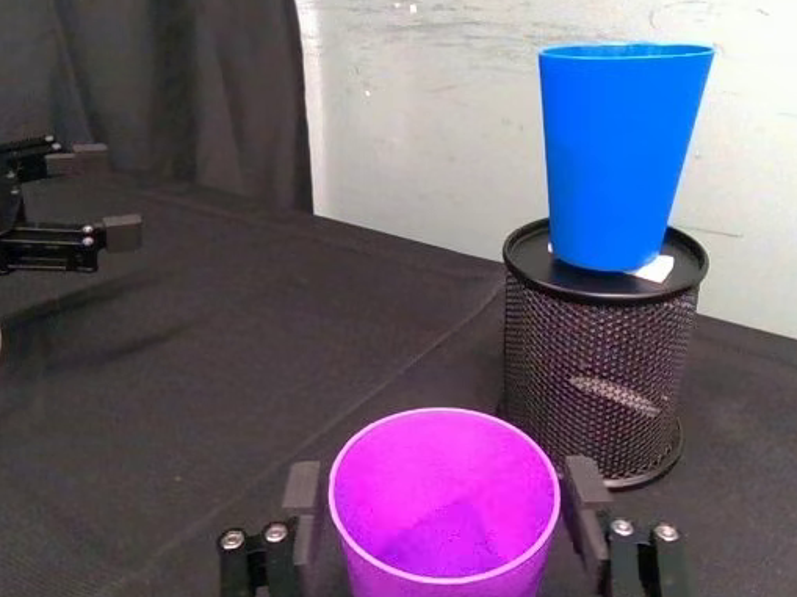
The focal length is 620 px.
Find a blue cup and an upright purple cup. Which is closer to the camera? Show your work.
Blue cup: at (620, 155), depth ≈ 21.8 cm
Upright purple cup: at (443, 522), depth ≈ 17.4 cm
Compare the depths: 17.4 < 21.8
Closer to the camera: upright purple cup
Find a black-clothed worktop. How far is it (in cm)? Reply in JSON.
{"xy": [212, 375], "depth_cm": 36.5}
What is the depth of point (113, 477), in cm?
28.7
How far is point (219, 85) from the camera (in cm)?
86.8
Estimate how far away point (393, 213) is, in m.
0.95
